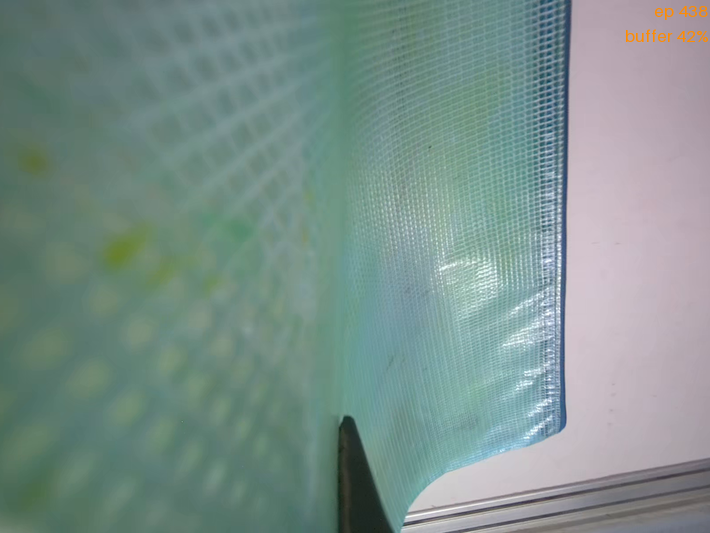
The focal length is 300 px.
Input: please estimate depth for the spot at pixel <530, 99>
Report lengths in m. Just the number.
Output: 0.147
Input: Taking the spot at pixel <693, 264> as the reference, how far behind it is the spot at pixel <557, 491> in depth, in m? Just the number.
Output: 0.097
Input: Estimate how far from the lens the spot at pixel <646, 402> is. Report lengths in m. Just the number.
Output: 0.268
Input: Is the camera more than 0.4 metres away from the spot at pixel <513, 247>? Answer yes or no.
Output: no
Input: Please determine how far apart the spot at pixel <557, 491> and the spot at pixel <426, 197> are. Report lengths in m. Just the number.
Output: 0.332
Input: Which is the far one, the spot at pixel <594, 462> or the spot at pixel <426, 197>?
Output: spot at pixel <594, 462>
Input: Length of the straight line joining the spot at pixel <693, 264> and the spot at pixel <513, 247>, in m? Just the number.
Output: 0.141
